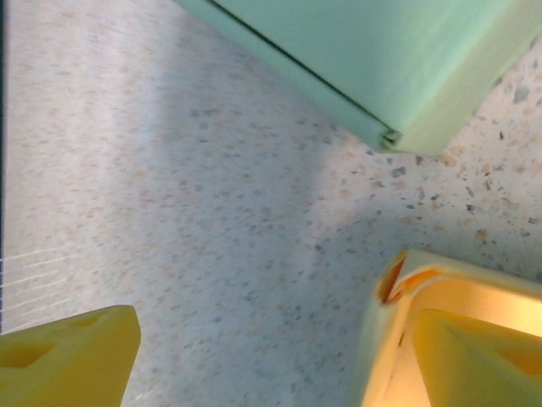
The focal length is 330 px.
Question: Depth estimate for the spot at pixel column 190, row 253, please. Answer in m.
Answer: The spot at pixel column 190, row 253 sits about 0.185 meters away.

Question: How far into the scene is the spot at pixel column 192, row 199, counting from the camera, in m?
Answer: The depth is 0.178 meters.

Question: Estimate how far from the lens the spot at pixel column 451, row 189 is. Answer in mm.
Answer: Its depth is about 107 millimeters.

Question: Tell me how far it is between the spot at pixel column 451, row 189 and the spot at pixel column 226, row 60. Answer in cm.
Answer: Somewhere around 11.1 centimeters.

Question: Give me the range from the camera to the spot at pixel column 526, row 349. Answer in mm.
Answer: 69 millimeters.

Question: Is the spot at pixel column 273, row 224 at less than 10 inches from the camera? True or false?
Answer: True.

